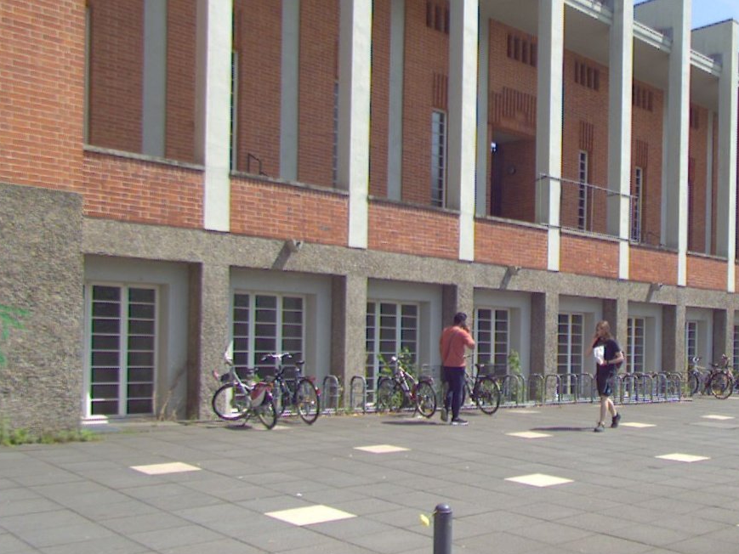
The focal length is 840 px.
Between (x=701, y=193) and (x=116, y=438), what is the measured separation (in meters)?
23.8

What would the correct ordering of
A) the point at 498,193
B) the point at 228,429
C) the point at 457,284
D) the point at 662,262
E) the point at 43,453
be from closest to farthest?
the point at 43,453, the point at 228,429, the point at 457,284, the point at 662,262, the point at 498,193

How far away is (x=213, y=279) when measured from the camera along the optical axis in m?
14.9

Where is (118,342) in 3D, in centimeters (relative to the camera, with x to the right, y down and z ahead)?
(-408, 108, 1471)

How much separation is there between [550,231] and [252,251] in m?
8.10

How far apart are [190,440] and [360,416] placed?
3921 millimetres

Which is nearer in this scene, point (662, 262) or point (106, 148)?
point (106, 148)

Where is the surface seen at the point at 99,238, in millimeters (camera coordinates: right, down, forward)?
(-4090, -534, 13842)

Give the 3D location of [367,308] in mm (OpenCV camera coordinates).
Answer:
(-3, 618, 17538)

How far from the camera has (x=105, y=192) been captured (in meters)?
13.9

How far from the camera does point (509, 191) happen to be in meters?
25.1

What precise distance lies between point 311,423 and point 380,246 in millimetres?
4650

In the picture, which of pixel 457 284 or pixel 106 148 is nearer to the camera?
pixel 106 148

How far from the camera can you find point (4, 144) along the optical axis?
36.4ft

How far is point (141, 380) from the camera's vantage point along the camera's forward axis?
14966 millimetres

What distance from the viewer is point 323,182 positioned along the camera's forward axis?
1942 cm

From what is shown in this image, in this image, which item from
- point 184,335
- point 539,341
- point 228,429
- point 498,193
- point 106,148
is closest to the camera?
point 228,429

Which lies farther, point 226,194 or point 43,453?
point 226,194

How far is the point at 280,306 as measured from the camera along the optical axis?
60.4 feet

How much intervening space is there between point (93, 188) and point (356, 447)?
598 centimetres

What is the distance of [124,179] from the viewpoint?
14098mm

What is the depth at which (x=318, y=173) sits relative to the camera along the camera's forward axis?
19374mm

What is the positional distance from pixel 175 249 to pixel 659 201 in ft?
60.5
